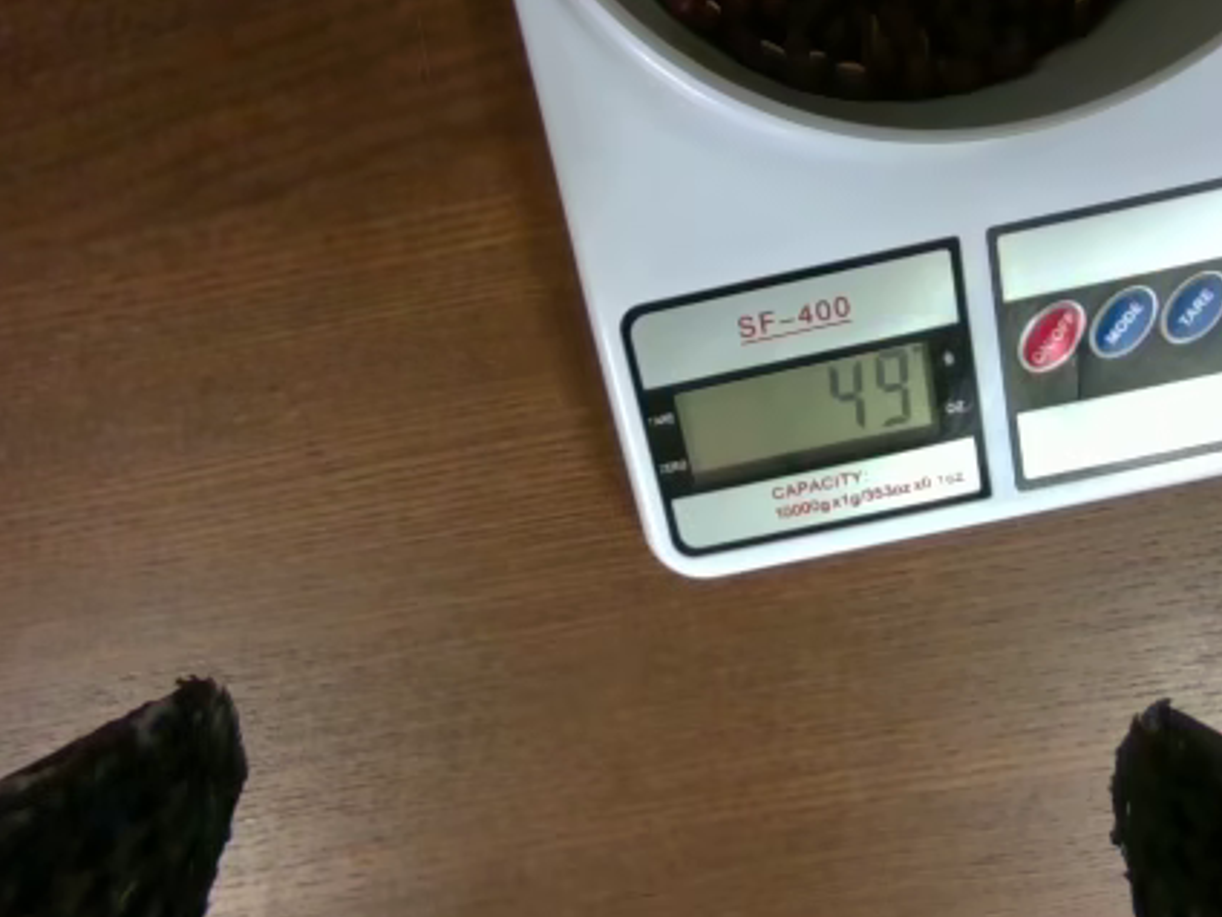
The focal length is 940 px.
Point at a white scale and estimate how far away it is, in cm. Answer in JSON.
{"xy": [940, 335], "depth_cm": 18.9}
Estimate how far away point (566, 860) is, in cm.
23.4
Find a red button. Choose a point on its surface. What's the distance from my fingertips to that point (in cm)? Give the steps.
Where the fingertips would meet: pixel (687, 752), depth ≈ 9.5 cm
Red button: pixel (1056, 327), depth ≈ 18.8 cm
Ahead = object depth - fingertip depth = 18.8 - 9.5 = 9.3 cm
Right of the fingertips ≈ 7.3 cm
Down from the fingertips ≈ -5.3 cm
Total distance = sqrt(ahead^2 + right^2 + down^2) = sqrt(9.3^2 + 7.3^2 + (-5.3)^2) = 13.0 cm
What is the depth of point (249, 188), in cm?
20.6
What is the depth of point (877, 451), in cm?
19.6
